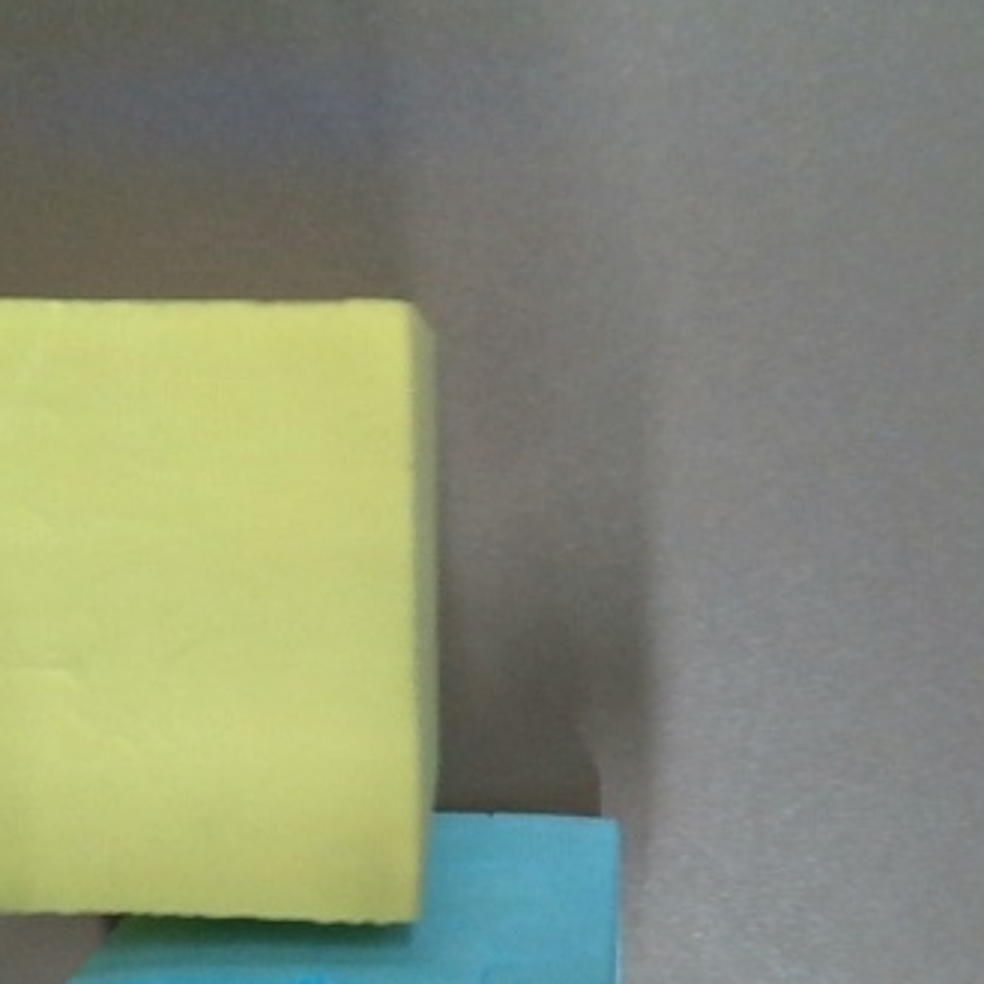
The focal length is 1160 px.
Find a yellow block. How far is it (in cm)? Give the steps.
Location: (130, 530)
Endpoints: (121, 303), (121, 910)
Apparent size = 910 - 303 = 607 px
True size ≈ 6.1 cm
Depth = focal length * true size / apparent size = 1160 * 6.1 / 607 = 11.7 cm
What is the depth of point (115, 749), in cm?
11.6
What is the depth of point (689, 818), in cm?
18.1
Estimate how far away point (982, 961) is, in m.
0.184
